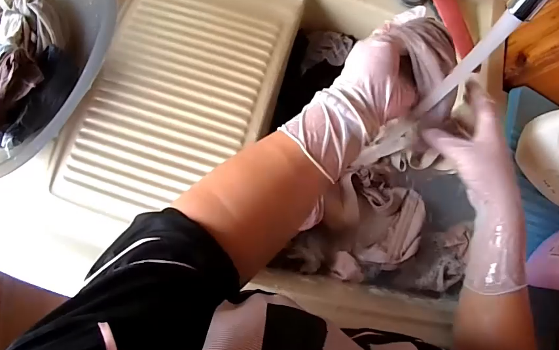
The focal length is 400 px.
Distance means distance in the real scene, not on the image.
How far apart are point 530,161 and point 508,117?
8.5 centimetres

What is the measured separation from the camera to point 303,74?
595 millimetres

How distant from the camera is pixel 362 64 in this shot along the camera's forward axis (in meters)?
0.36

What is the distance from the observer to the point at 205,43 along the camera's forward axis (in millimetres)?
501

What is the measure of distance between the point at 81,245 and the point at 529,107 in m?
0.61

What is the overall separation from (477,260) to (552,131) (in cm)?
17.8

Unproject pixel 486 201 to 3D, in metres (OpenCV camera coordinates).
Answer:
(0.205, 0.027, 0.362)

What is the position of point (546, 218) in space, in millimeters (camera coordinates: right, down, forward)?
(367, 62, 466)

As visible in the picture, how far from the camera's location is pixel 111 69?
482mm

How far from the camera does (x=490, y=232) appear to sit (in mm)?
362

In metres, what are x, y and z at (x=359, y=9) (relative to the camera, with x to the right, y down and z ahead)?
(0.114, -0.244, 0.549)

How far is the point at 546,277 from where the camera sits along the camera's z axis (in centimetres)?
40.0

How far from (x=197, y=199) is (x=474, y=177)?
0.26 meters

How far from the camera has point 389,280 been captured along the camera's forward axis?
0.61m

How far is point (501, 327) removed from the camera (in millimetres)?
313

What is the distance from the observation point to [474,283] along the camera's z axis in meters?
0.37
